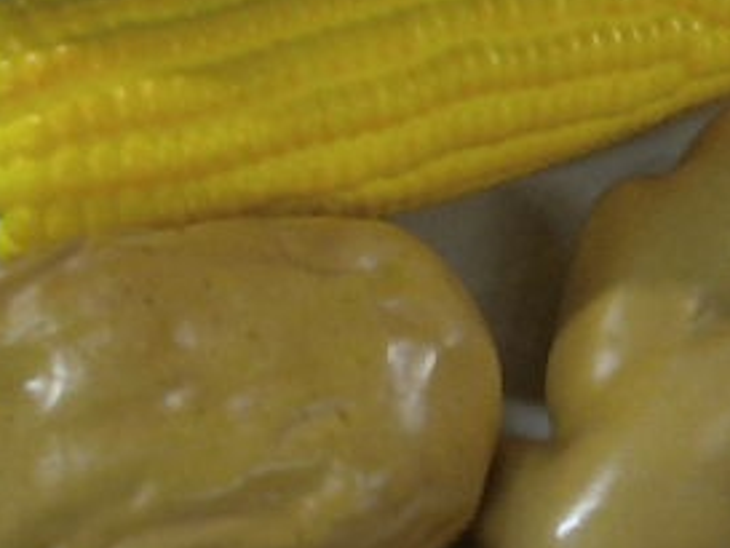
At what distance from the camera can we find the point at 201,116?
16.5 centimetres

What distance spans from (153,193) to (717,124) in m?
0.101

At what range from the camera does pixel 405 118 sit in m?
0.174

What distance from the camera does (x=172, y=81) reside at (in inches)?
6.48

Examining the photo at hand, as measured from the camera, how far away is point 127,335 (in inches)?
5.88

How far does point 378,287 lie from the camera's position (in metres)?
0.163

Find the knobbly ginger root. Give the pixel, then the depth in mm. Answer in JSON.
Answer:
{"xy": [683, 421], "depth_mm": 180}

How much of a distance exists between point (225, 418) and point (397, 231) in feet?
0.131

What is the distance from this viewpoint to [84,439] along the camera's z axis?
0.143m

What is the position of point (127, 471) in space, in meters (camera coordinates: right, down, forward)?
(-0.027, 0.022, 0.143)

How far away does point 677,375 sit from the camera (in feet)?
0.603

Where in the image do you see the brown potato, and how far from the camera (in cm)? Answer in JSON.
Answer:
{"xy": [148, 447], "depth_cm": 14.4}

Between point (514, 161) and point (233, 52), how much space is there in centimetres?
4.7

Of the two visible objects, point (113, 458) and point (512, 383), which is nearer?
point (113, 458)

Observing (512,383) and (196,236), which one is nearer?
(196,236)

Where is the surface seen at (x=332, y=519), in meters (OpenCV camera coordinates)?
(-0.004, 0.029, 0.151)

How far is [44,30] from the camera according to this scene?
163mm

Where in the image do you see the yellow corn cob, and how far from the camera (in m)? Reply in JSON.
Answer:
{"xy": [391, 57], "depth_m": 0.173}

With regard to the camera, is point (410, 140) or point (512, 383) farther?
point (512, 383)
